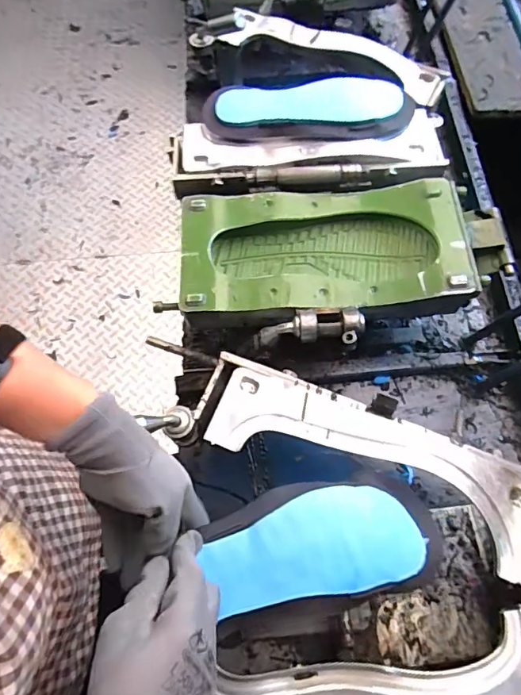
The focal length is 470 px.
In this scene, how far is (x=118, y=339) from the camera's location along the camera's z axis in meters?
1.432

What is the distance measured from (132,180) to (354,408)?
1.407m

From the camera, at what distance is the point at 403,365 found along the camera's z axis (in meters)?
0.662

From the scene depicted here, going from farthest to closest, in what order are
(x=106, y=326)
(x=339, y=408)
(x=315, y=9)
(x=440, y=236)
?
1. (x=106, y=326)
2. (x=315, y=9)
3. (x=440, y=236)
4. (x=339, y=408)

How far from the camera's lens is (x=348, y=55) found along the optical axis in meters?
0.667

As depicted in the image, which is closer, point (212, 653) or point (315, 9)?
point (212, 653)

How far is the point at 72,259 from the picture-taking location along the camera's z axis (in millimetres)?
1532

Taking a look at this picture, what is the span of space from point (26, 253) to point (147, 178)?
1.557ft

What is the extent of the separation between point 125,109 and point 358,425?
5.528 ft

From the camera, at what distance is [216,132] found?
0.641 metres

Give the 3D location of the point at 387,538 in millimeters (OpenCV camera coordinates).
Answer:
(117, 175, 436)

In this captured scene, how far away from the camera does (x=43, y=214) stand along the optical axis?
160.7cm

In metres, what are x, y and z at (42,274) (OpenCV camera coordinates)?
(-0.708, -0.240, 1.522)

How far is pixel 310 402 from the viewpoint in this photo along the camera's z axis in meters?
0.509

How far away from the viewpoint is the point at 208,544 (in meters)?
0.437

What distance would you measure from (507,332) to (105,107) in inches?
66.40

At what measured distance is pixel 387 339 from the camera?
68.4 centimetres

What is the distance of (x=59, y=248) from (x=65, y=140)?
45.6cm

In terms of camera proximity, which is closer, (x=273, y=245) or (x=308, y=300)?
(x=308, y=300)

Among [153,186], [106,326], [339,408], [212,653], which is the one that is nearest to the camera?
[212,653]

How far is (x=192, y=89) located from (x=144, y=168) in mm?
816

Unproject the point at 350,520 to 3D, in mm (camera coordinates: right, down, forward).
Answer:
(84, 160, 440)
